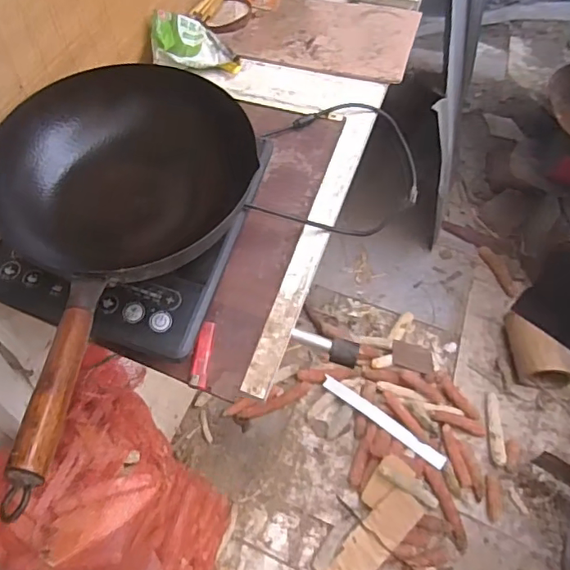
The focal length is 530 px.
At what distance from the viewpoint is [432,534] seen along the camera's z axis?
132.1 cm

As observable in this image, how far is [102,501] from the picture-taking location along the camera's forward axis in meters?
0.951

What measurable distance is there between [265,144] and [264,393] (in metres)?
0.344

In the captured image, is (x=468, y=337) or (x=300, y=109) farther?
(x=468, y=337)

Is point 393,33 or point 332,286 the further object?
point 332,286

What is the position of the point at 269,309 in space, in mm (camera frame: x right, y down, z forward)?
(-24, 25, 657)

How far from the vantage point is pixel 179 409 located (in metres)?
1.379

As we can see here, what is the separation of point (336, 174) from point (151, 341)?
14.78 inches

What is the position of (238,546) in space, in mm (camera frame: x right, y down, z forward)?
(-119, 564, 1273)

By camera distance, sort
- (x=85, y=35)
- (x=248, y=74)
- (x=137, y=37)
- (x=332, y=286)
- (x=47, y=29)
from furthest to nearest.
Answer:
(x=332, y=286), (x=248, y=74), (x=137, y=37), (x=85, y=35), (x=47, y=29)

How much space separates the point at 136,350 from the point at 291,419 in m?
0.921

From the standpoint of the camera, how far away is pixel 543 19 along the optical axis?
2.475 m

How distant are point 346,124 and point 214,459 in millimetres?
903

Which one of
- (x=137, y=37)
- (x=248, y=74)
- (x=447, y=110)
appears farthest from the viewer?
(x=447, y=110)

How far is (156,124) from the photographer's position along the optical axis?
0.633 m

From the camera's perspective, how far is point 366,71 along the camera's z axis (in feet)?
2.951

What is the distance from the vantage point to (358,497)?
1.339 meters

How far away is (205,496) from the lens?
1171mm

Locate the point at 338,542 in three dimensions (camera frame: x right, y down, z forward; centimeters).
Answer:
(9.7, 54.4, 129.0)

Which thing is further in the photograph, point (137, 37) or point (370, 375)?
point (370, 375)

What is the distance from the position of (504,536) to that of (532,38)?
207.9cm

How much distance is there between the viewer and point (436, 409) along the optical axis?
1.455m

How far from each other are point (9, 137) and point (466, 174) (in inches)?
64.36
